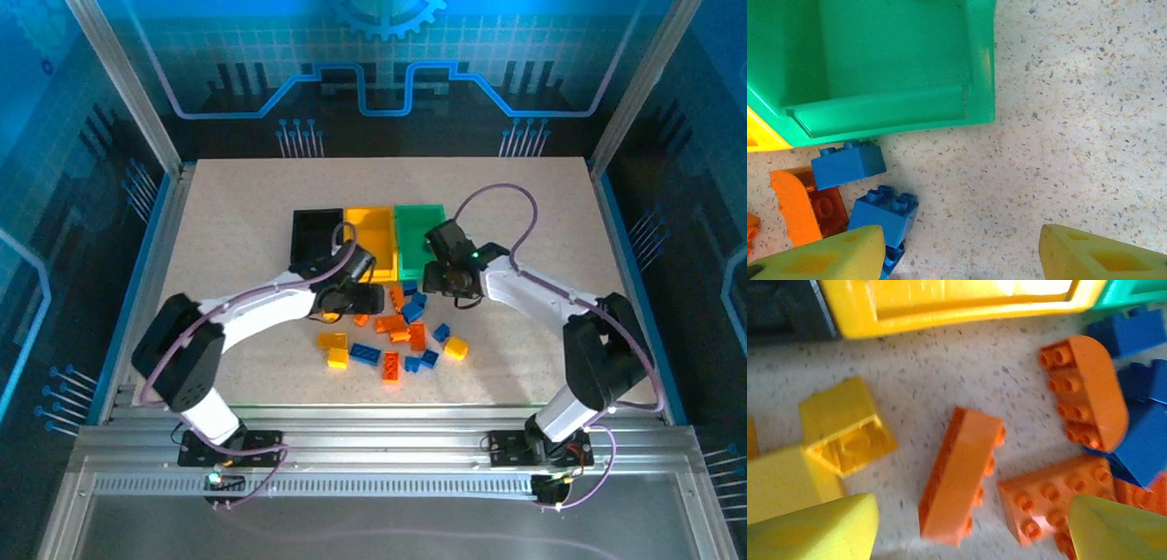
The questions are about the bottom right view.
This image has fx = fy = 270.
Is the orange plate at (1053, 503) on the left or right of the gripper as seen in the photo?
Right.
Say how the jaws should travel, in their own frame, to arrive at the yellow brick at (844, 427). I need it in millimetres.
55 mm left / 14 mm up / 30 mm forward.
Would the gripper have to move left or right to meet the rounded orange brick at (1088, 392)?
Right.
